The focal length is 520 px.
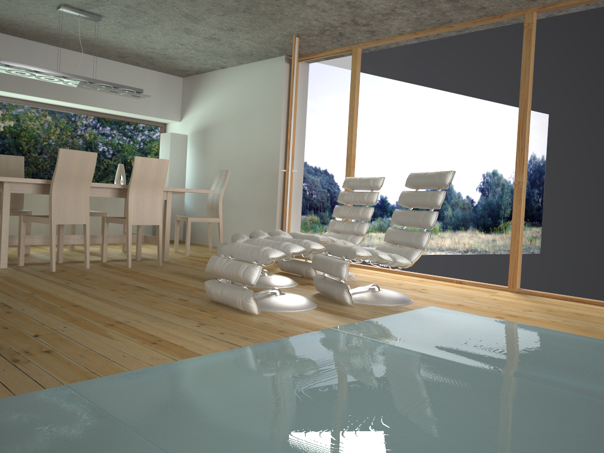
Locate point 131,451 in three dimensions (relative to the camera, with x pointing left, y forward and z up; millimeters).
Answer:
(452, 1388, -639)

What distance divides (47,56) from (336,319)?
5.37m

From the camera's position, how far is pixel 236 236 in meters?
4.24

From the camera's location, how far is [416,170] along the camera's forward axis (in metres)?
5.24

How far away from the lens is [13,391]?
5.75ft

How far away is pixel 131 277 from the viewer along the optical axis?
13.9ft

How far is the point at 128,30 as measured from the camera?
5.72m

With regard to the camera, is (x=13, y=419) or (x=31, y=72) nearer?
(x=13, y=419)

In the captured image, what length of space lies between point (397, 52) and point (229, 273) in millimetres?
3348

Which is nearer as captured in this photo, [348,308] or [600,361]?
[600,361]

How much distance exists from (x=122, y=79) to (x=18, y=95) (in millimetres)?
1336

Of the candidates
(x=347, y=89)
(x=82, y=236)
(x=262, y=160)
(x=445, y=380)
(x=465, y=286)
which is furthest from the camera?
(x=347, y=89)

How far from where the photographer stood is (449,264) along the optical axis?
496cm

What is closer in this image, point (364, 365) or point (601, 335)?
point (364, 365)

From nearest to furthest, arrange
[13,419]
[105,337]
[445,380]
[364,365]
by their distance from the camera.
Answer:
[13,419], [445,380], [364,365], [105,337]

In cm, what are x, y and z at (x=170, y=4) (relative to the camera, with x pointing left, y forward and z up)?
(122, 486, 192)

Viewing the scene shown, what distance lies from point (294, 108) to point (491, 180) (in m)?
2.13

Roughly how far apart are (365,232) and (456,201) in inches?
35.7

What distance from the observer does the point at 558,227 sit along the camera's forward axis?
4.31 m

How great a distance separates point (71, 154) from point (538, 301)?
13.0ft

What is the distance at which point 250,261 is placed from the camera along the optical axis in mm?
3235

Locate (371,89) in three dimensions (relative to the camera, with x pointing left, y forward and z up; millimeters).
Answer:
(-754, 5638, 1303)

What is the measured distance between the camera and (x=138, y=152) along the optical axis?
7.86 m
